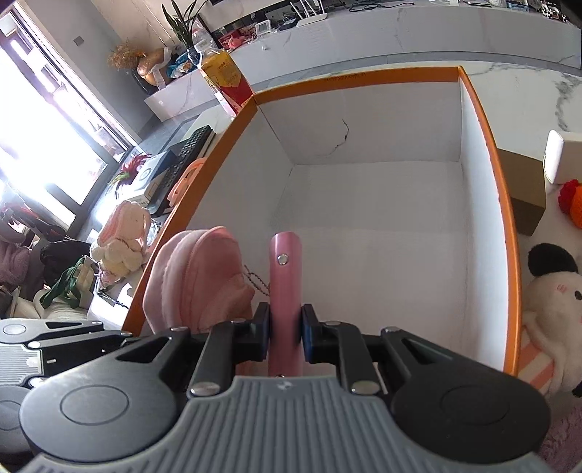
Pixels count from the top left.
**Please estimate how far the point at column 67, row 360 lies from the point at column 256, row 52. [inches] Digits only.**
76.9

**Please estimate how far the point at column 386, row 229 lies from the point at column 160, row 217. [inches] Digits only.**
13.4

**Please estimate how far the point at column 91, row 155 lies from the point at column 297, row 115. [inches] Digits only.**
107.1

**Given 3 inches, is the point at column 459, row 92 nearer the camera than that?**
No.

**which is nearer, the point at column 297, row 115 or the point at column 256, row 52**
point at column 297, row 115

**Tell me how far into the scene the point at column 67, row 360 sits, measured from the camera. [inches] Digits only.**
4.1

